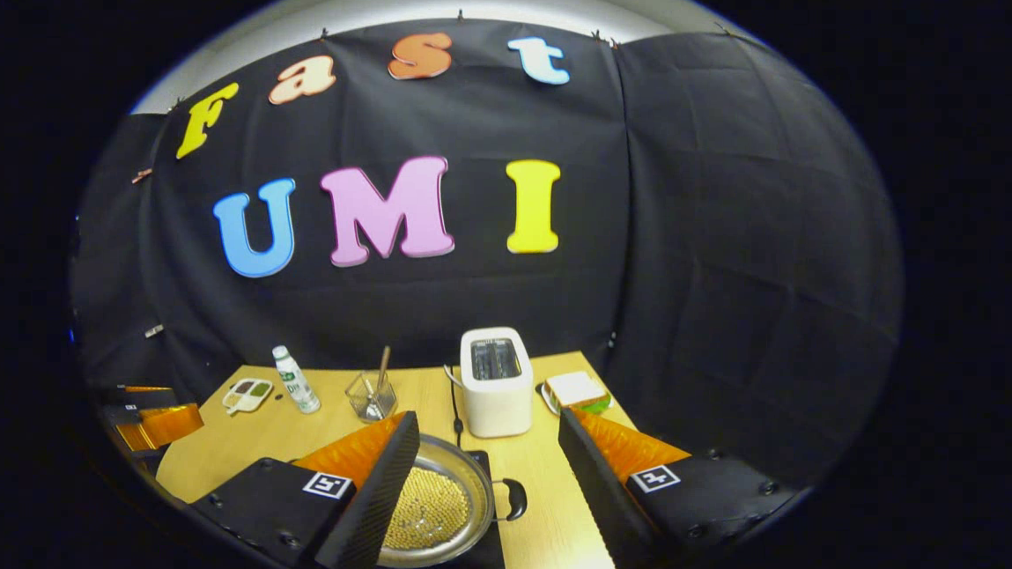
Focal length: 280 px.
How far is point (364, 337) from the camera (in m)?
0.842
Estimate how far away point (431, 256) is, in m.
0.803
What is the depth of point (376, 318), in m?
0.831
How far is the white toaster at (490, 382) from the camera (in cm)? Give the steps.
Real size ≈ 12.4 cm
Edges: (461, 385), (533, 379)
Size in the image = √((533 - 461)² + (385 - 379)²) = 72 px
Depth = focal length · real size / size in the image = 280 · 12.4 / 72 = 48.2 cm
